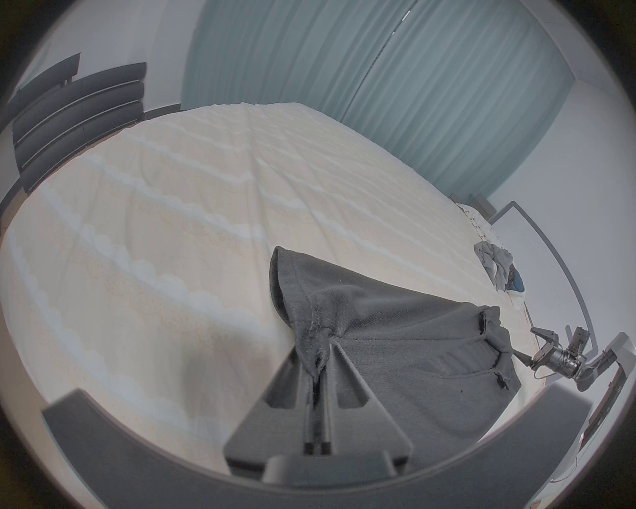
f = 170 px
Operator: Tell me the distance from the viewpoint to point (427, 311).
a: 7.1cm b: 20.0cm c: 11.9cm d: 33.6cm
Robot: b
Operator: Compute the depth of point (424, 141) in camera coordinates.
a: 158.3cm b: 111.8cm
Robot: b
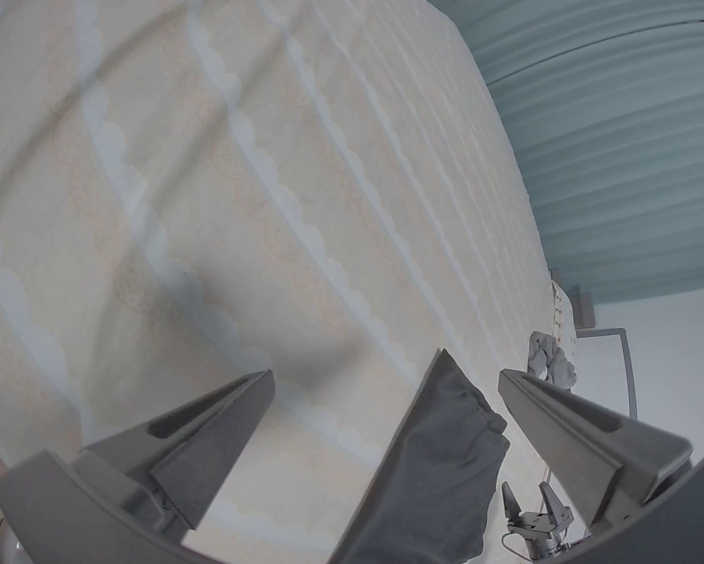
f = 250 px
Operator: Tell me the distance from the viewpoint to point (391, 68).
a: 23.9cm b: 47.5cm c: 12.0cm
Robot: a
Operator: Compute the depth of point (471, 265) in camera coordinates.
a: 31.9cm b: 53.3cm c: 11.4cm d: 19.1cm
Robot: a
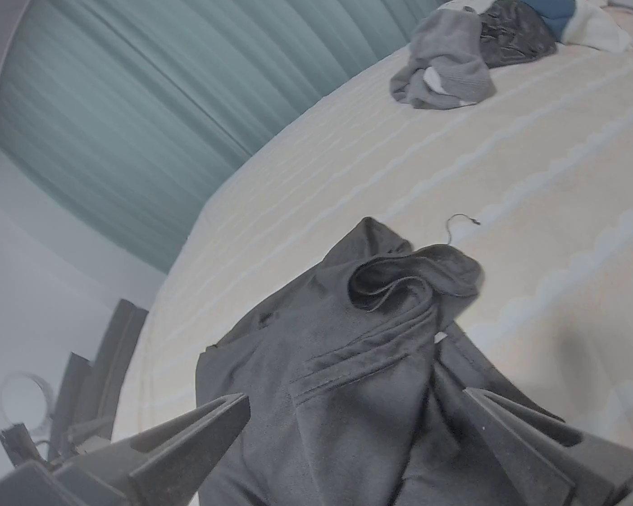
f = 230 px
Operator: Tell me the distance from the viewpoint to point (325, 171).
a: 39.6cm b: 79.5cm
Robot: a
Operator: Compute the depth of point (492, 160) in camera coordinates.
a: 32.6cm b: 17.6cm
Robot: b
